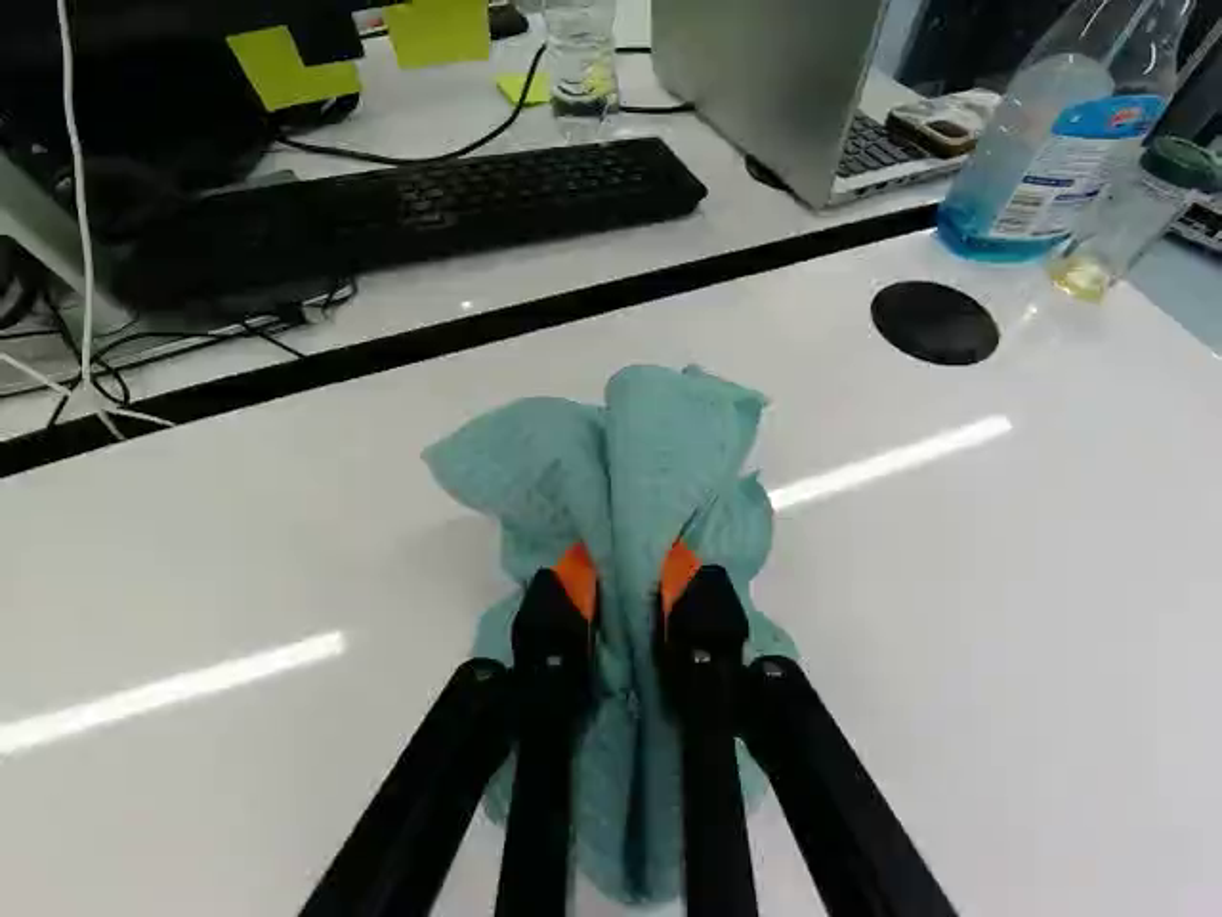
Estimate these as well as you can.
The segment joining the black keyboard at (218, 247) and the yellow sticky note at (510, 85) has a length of 38.0 cm.
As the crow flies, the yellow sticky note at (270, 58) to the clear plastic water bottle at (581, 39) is 24.2 cm.
